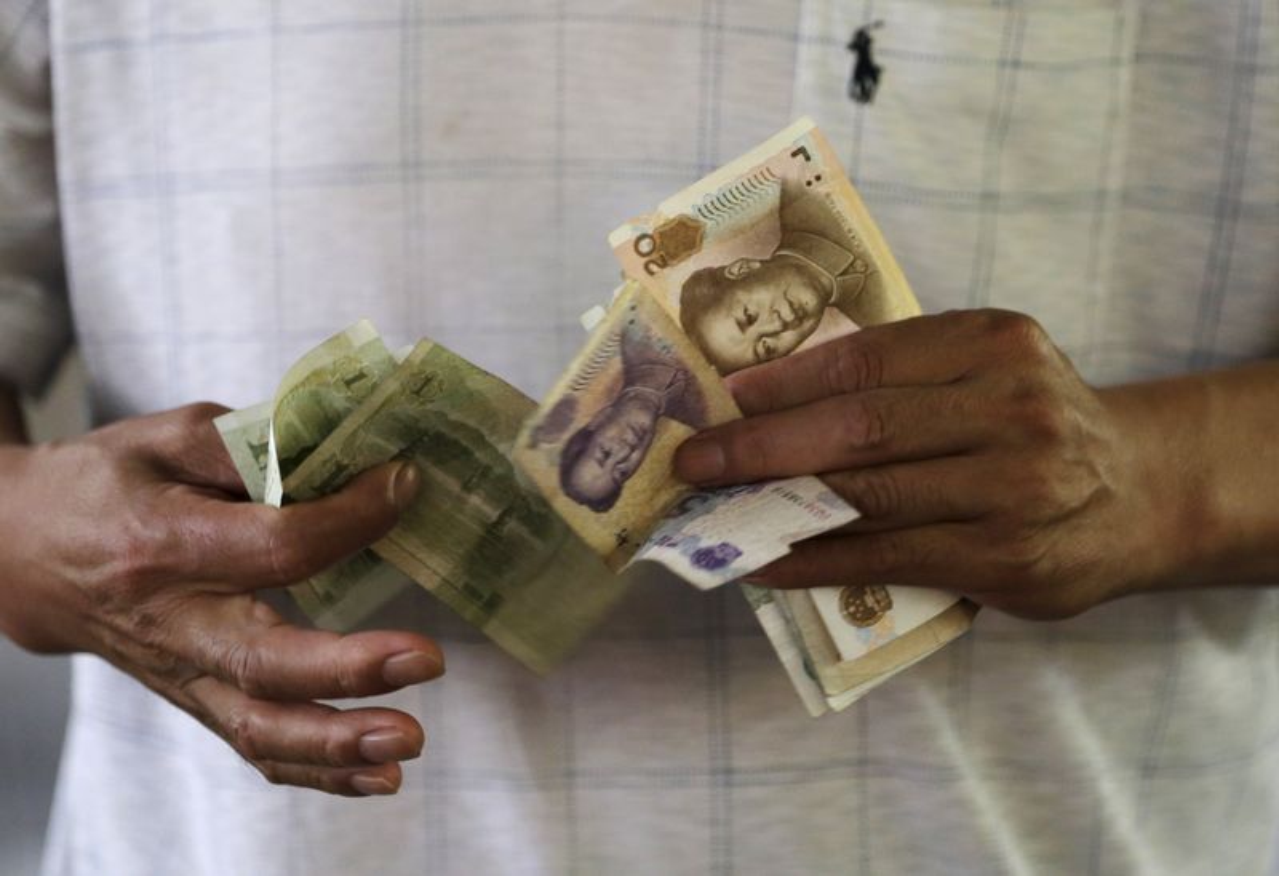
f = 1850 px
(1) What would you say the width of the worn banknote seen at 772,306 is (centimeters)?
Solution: 5.8 centimeters wide.
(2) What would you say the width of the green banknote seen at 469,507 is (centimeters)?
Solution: 6.6 centimeters wide.
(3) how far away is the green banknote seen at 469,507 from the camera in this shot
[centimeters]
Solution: 52.9 centimeters.
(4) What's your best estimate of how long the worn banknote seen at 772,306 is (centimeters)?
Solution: Roughly 15.2 centimeters.
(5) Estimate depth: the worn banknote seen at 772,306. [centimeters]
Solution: Approximately 52.2 centimeters.
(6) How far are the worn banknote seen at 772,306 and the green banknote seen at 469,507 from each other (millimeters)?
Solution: Looks like 104 millimeters.
